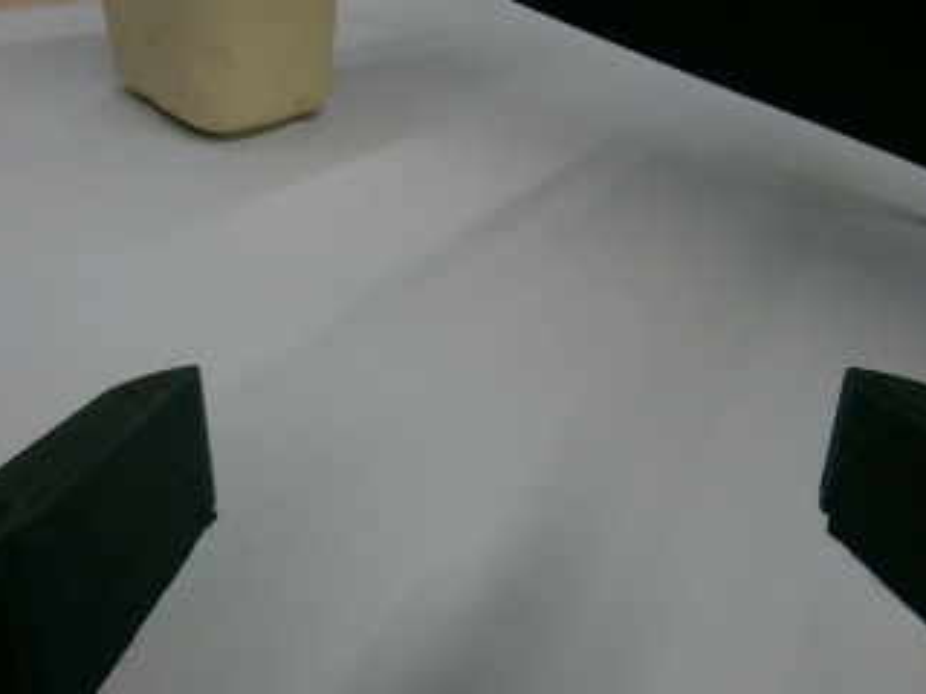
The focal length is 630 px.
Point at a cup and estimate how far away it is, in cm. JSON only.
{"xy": [227, 56], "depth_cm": 25.9}
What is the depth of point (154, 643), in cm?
13.3
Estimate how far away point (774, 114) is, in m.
0.52
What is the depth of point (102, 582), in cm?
6.7
